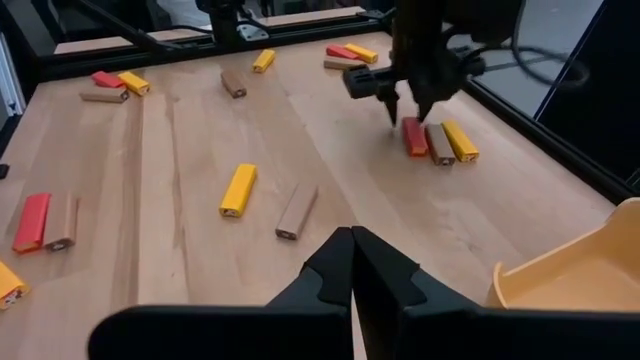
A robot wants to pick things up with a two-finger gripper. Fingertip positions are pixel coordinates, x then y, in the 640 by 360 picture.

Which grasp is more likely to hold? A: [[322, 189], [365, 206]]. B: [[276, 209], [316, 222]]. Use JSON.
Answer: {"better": "B", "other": "misses"}

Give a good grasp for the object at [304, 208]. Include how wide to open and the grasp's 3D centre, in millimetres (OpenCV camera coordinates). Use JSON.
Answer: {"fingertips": [[279, 205], [318, 214]], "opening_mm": 46, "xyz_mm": [-26, 33, 373]}

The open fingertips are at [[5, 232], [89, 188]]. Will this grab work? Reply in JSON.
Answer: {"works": true}

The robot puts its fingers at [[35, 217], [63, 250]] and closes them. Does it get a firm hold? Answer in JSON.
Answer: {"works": false, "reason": "finger_hits_object"}

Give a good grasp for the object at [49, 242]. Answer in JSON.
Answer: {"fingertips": [[13, 232], [87, 213]]}

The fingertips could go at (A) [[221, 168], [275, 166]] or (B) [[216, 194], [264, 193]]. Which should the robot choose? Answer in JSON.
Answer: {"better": "B", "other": "slips"}

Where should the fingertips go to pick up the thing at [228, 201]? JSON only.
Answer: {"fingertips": [[223, 189], [258, 193]]}

